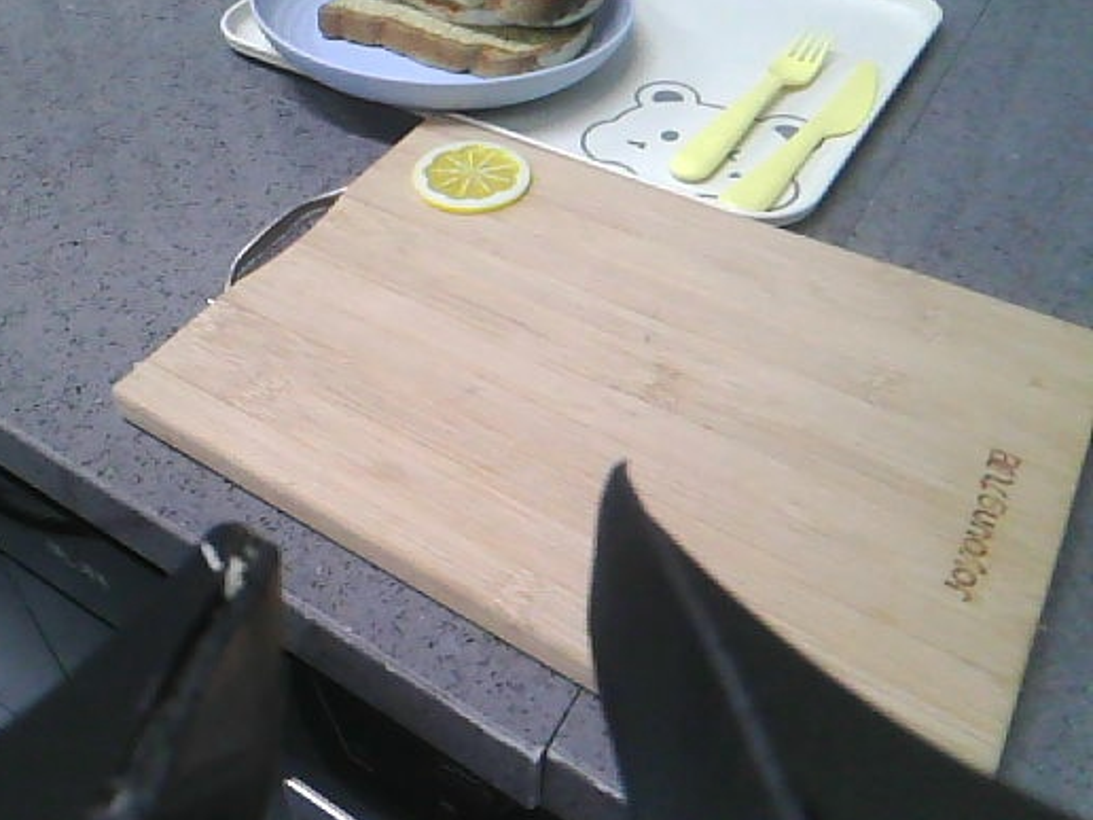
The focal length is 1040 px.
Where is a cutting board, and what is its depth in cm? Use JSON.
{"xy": [854, 431], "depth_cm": 39.0}
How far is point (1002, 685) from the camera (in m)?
0.317
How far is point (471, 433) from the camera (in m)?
0.397
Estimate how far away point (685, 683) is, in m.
0.082
